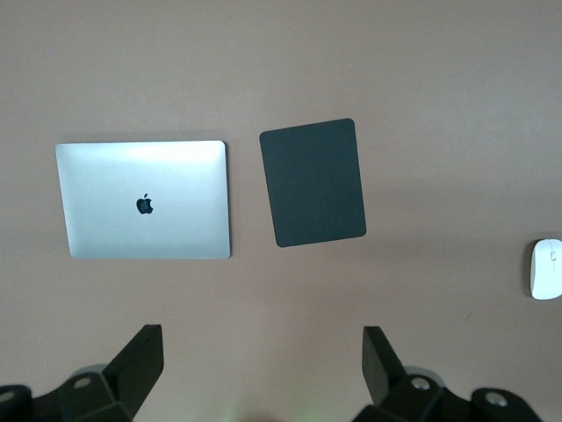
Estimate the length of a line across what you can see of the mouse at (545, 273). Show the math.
Actual span ≈ 11.5 cm
Edge pixels: (545, 238), (545, 300)
Span in the image = 300 - 238 = 62 px
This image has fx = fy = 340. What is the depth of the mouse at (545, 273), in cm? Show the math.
Distance = focal length * actual span / span in the image = 340 * 11.5 / 62 = 63.1 cm
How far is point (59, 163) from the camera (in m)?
0.601
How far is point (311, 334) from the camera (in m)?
0.652
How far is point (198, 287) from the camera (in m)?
0.642
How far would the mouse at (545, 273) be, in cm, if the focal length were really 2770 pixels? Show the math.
Distance = focal length * actual span / span in the image = 2770 * 11.5 / 62 = 513.8 cm
